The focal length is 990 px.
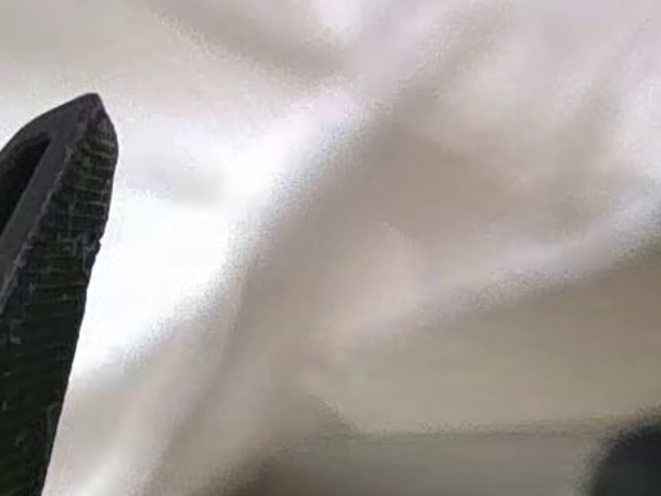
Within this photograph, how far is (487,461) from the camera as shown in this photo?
0.71 m

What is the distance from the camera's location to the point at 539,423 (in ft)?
2.29

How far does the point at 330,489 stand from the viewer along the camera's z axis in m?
0.75

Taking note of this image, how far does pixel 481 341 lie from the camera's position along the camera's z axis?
0.71 metres

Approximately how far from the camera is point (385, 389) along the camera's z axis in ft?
2.41
